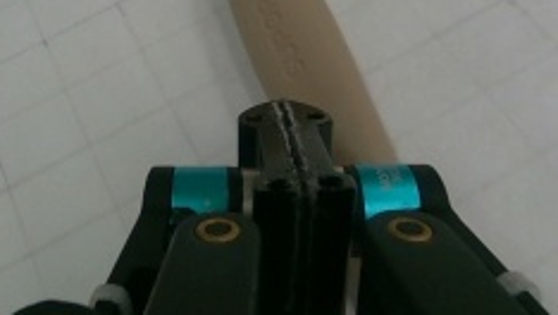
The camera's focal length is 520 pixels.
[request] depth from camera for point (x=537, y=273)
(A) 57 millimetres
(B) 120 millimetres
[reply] B
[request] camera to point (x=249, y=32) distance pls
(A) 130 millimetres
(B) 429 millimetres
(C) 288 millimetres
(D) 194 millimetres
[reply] A
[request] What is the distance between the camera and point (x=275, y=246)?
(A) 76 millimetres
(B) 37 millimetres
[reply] A
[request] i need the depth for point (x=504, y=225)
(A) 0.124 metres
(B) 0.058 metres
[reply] A
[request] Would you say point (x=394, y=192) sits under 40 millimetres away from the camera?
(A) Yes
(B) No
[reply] B
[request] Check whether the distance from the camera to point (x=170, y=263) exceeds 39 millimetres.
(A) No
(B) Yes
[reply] B
